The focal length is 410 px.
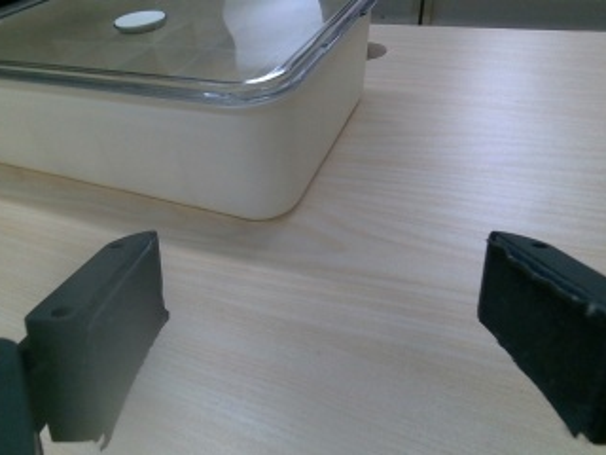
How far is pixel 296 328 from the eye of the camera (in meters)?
0.183

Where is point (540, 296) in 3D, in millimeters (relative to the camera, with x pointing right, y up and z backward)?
(45, -13, -80)

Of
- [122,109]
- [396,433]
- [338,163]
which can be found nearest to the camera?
[396,433]

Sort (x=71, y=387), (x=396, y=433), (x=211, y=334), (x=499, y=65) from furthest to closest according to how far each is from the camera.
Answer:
(x=499, y=65)
(x=211, y=334)
(x=396, y=433)
(x=71, y=387)

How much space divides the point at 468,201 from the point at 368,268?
8.0 centimetres

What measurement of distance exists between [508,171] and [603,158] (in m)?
0.062

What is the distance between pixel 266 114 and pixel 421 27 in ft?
1.169

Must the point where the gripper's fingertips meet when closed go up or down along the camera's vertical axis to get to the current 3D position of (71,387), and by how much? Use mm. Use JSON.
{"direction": "down", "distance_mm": 20}

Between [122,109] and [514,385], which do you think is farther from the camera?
[122,109]

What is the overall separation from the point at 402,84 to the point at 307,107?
18.3 centimetres

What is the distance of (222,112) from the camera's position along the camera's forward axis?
185 mm

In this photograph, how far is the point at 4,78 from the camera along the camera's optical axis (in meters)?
0.215

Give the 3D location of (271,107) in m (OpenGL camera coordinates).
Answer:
(-0.014, 0.053, -0.182)

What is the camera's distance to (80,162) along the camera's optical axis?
25.3 centimetres

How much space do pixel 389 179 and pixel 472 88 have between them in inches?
5.75

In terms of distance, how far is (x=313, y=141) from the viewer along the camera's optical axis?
235 millimetres

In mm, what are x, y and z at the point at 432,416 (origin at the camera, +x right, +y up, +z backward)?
(47, -69, -153)

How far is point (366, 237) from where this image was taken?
0.224 meters

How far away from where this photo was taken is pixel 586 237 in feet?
0.710

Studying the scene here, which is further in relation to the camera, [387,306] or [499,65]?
[499,65]

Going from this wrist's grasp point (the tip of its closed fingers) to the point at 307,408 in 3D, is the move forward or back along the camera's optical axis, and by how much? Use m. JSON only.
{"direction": "forward", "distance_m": 0.044}

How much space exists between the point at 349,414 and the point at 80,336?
0.385ft

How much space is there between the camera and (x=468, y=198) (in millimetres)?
245

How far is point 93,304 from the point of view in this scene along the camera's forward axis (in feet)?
0.222

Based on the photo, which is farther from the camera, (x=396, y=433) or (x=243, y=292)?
(x=243, y=292)

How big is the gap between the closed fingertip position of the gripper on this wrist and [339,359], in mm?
77

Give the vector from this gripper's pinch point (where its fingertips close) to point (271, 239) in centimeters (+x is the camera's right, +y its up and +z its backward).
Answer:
(-2.1, 0.0, -11.4)
